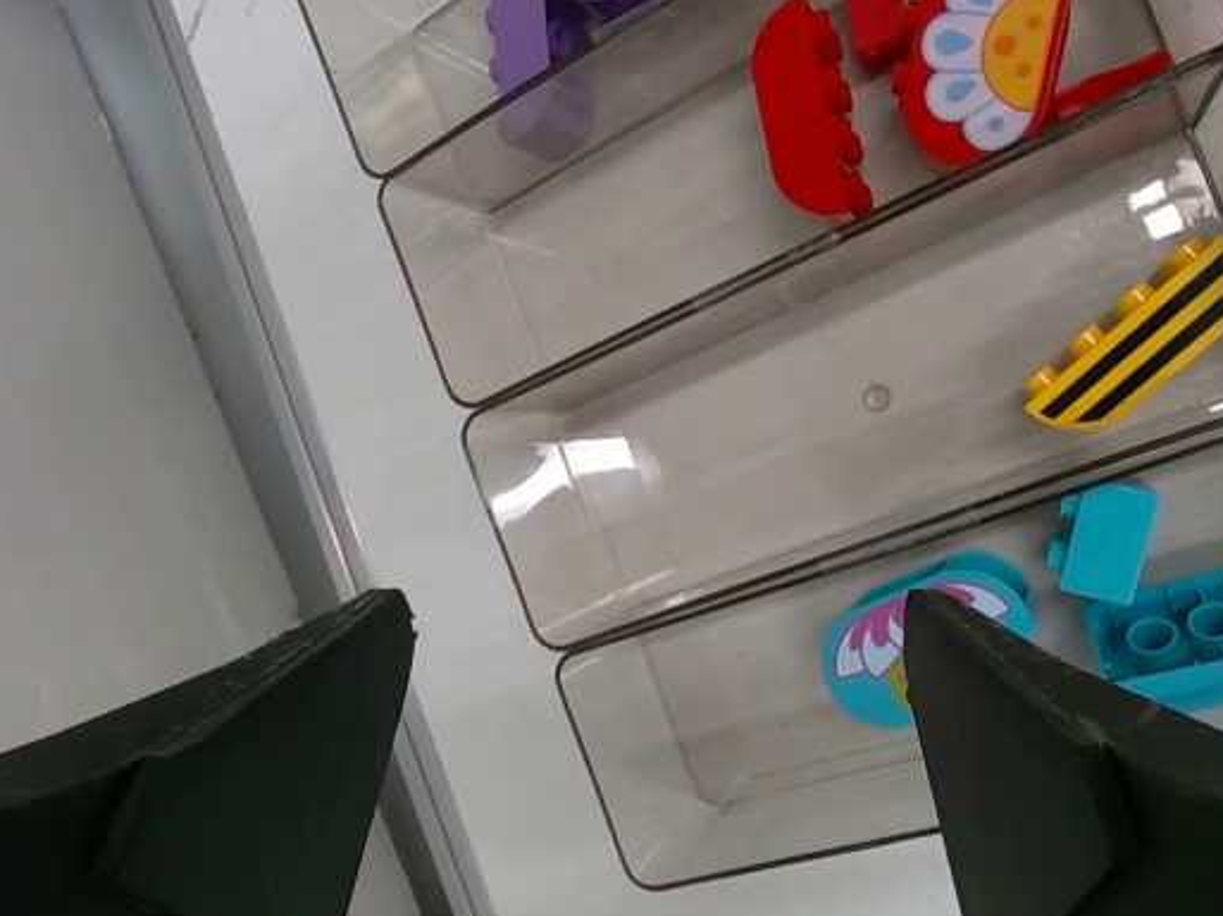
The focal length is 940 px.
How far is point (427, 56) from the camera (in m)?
0.346
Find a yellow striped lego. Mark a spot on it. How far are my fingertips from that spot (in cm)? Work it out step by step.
Where the fingertips would meet: pixel (649, 609), depth ≈ 14.9 cm
Yellow striped lego: pixel (1174, 320), depth ≈ 23.7 cm
Forward = object depth - fingertip depth = 23.7 - 14.9 = 8.8 cm
Right of the fingertips ≈ 13.1 cm
Down from the fingertips ≈ -6.4 cm
Straight-line distance = sqrt(forward^2 + right^2 + down^2) = sqrt(8.8^2 + 13.1^2 + (-6.4)^2) = 17.0 cm
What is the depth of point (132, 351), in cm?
43.3
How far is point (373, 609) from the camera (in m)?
0.136
